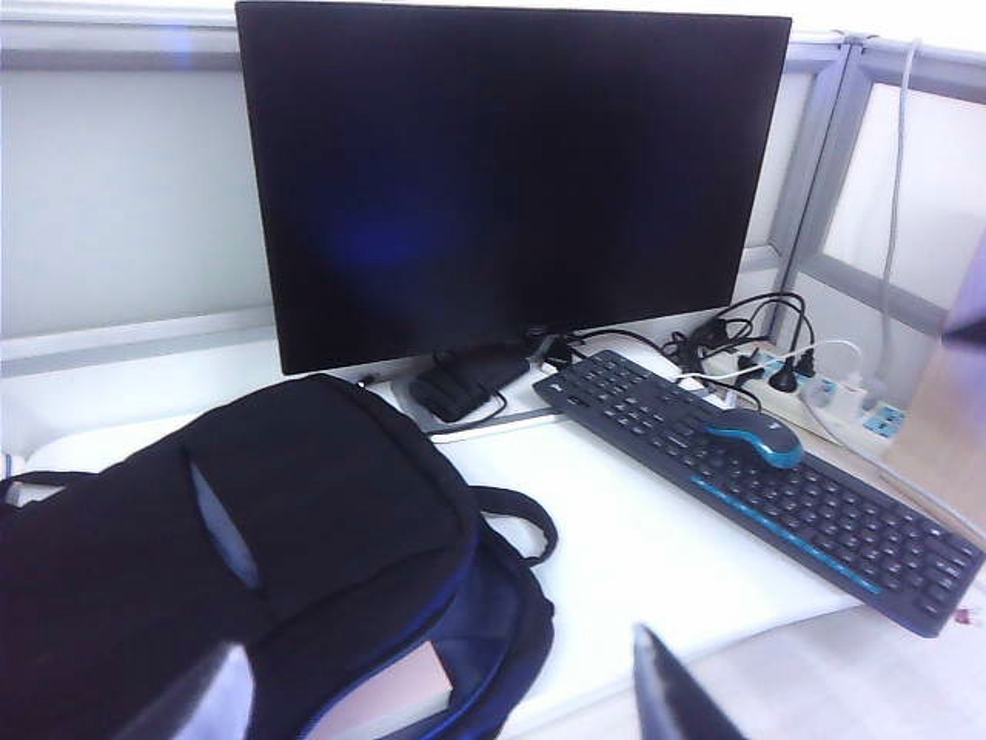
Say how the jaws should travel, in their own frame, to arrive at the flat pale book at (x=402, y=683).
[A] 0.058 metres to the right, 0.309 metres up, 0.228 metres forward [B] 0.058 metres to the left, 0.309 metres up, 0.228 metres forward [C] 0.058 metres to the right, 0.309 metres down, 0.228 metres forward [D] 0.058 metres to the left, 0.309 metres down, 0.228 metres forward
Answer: D
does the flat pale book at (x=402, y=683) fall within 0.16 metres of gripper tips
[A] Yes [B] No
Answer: B
